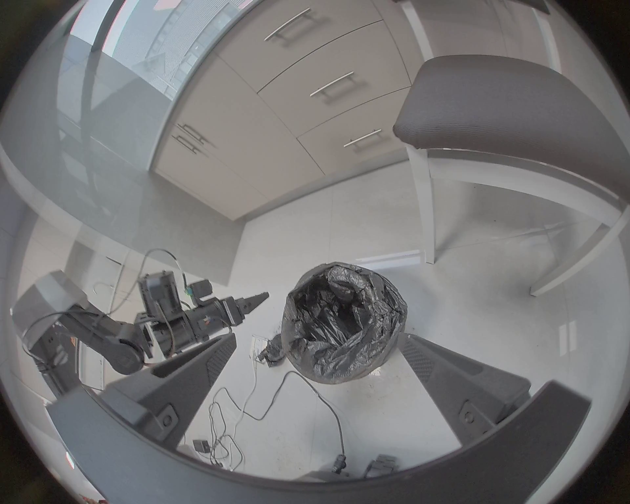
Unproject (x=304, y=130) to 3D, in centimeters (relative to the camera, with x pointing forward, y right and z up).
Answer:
(55.2, -3.8, 46.2)

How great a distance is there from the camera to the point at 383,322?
0.851 ft

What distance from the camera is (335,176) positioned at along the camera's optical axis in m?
0.812

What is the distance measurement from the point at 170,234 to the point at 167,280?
0.880 m

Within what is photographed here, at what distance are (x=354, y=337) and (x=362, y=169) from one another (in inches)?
29.41

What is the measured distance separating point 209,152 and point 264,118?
33.4cm

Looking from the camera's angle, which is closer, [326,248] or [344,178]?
[326,248]

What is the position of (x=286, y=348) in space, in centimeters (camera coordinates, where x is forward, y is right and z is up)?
(33.8, -6.2, -20.8)

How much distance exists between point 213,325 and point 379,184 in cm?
77.0

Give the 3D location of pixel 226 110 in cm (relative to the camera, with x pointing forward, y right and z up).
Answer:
(46.8, -32.6, 53.0)

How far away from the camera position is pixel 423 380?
64mm

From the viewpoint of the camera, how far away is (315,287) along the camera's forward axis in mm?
404

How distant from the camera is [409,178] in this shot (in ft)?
2.029

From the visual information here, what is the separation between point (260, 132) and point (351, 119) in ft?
1.150

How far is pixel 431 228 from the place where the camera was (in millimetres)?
309

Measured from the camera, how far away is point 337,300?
0.428m

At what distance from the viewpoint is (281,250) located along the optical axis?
891 millimetres

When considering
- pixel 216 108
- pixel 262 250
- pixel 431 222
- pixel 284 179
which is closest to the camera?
pixel 431 222

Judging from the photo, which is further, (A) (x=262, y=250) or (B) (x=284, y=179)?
(A) (x=262, y=250)

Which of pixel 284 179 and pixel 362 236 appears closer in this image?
pixel 362 236

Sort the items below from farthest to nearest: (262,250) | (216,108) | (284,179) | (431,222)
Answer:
(262,250) → (284,179) → (216,108) → (431,222)

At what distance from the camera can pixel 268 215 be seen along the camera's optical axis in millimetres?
1123

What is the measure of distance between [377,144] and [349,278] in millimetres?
559
